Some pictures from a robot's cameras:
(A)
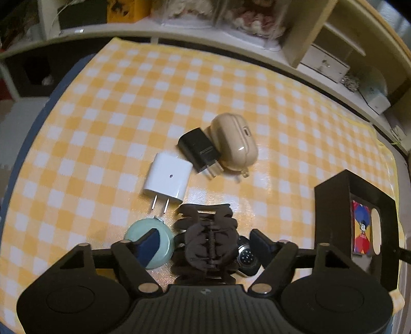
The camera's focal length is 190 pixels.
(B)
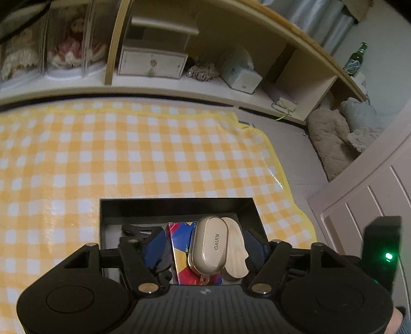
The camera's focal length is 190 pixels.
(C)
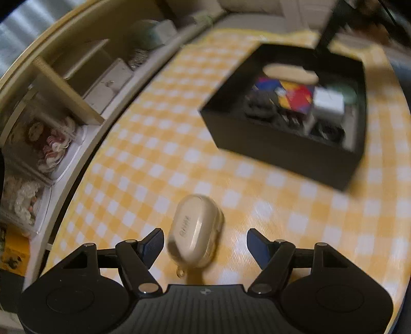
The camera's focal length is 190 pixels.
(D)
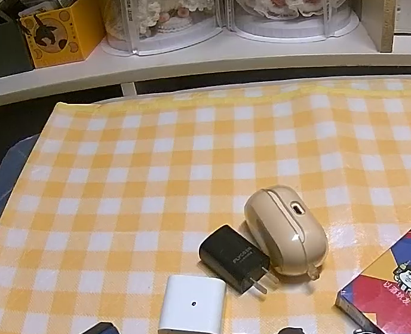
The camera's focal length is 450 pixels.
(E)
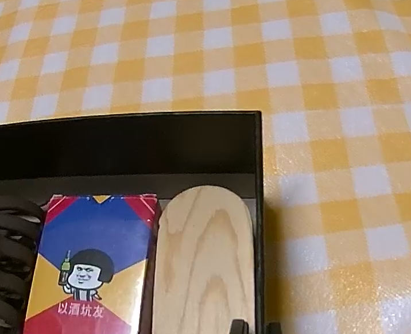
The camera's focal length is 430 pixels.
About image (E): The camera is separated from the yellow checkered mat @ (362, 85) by 24.6 cm.
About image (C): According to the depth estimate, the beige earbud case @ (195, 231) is 15.6 cm from the camera.
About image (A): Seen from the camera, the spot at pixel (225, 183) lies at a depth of 23.1 cm.
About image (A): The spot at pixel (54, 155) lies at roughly 17.7 cm from the camera.
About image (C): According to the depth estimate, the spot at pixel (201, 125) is 28.3 cm from the camera.
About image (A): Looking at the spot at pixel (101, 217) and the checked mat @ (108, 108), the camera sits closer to the spot at pixel (101, 217).
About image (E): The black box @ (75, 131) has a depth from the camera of 19.0 cm.
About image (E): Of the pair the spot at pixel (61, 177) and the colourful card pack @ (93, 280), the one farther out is the spot at pixel (61, 177).
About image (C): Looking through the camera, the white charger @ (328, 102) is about 19.5 cm away.
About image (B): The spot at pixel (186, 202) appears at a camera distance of 23.0 cm.
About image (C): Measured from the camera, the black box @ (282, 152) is 17.9 cm away.
